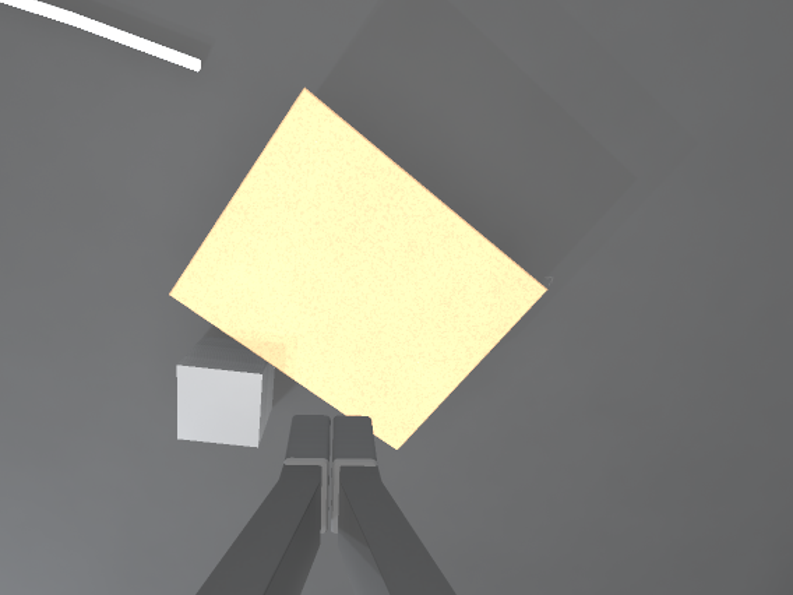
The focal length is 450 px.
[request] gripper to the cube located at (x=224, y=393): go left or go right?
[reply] left
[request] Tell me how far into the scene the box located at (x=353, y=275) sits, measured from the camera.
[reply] 220 mm
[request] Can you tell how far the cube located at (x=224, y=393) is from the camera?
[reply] 231 mm
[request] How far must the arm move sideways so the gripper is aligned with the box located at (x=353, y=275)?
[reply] 10 mm to the right
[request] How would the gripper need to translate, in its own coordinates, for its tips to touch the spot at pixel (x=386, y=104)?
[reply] 27 mm to the right, then 98 mm up, then 151 mm forward
